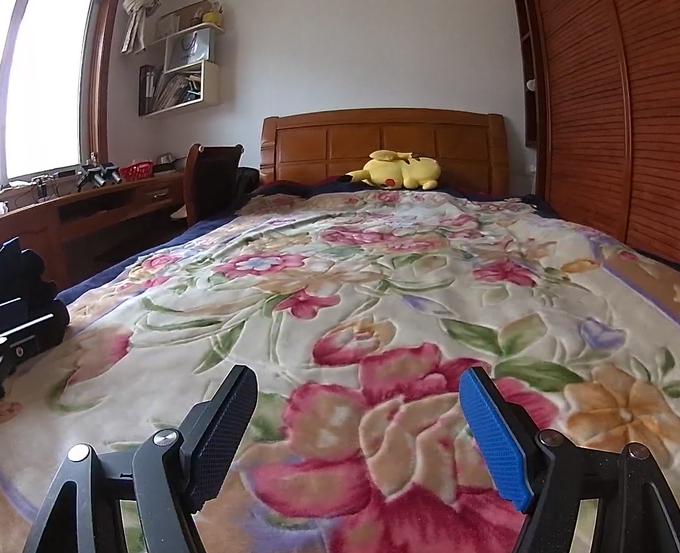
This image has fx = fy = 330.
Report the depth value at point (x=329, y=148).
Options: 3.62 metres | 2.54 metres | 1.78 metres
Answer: 1.78 metres
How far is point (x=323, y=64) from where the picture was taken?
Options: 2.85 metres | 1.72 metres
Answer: 1.72 metres
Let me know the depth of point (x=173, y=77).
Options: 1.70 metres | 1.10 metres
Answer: 1.70 metres
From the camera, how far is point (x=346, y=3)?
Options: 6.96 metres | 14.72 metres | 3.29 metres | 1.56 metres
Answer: 1.56 metres
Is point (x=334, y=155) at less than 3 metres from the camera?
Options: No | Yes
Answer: Yes
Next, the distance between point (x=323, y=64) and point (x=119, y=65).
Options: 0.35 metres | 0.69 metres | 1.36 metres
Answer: 1.36 metres
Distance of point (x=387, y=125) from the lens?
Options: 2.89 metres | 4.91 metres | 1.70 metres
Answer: 1.70 metres
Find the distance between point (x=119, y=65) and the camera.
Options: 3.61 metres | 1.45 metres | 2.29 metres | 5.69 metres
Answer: 1.45 metres
